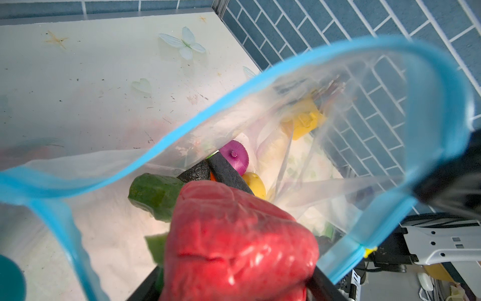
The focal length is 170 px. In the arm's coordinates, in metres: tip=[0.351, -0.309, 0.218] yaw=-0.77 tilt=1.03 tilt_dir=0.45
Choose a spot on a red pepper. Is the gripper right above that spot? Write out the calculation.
Red pepper: pixel (234, 242)
Where the gripper would land: (232, 262)
Gap right in the picture ~ -0.020 m
Gap up in the picture ~ 0.007 m
Picture right, in the arm's axes = (cos(yaw), sin(yaw)) = (cos(-0.77), sin(-0.77)) = (0.718, -0.696)
Picture up, in the arm's axes = (-sin(yaw), cos(yaw)) = (0.696, 0.718)
Move = gap right * picture right + gap up * picture up = -0.020 * (0.718, -0.696) + 0.007 * (0.696, 0.718) = (-0.009, 0.019) m
New position = tip + move = (0.351, -0.309) + (-0.009, 0.019) = (0.342, -0.290) m
Length of the move = sqrt((-0.009)**2 + 0.019**2) = 0.021 m
Lined up (within 0.02 m)? 0.021 >= 0.02, so no
